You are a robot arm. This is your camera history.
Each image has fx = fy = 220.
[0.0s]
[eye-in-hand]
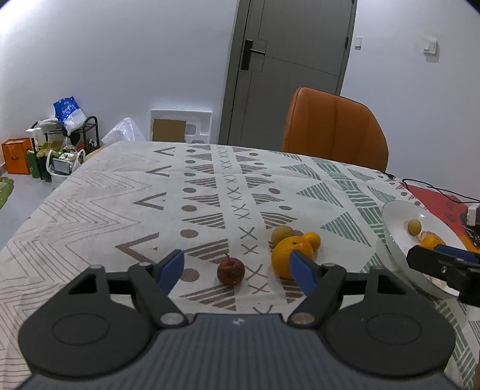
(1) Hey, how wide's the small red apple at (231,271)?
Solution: 2.5 centimetres.
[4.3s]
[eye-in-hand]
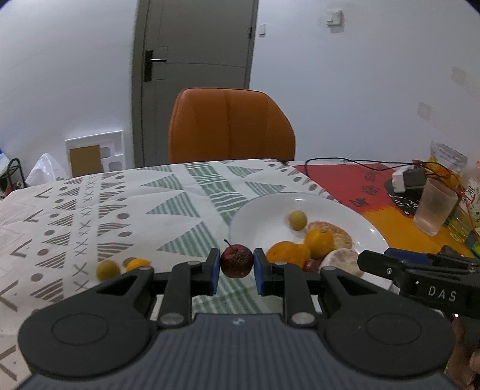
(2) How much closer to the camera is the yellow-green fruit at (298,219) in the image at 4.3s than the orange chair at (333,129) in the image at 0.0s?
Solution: 44.0 centimetres.
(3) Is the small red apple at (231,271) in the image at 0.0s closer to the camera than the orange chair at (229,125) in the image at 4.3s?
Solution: Yes.
